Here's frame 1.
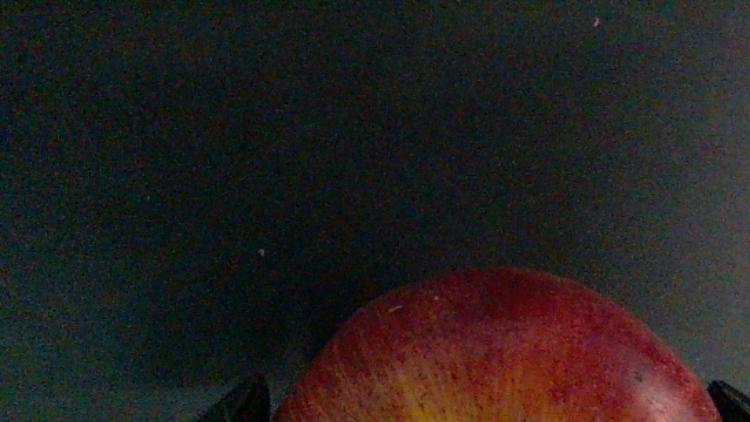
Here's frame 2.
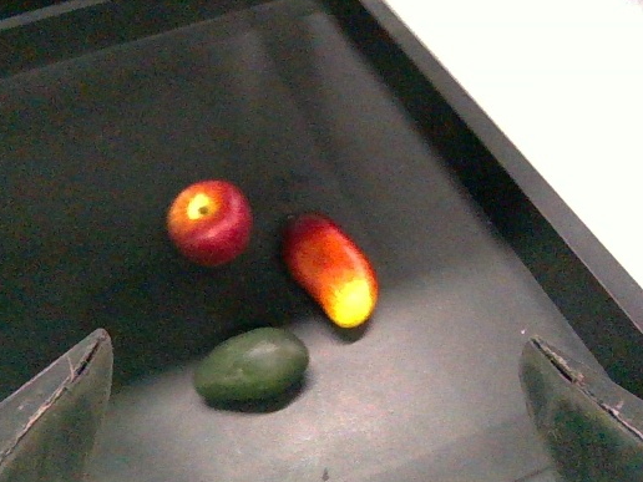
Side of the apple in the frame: left.
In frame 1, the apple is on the right.
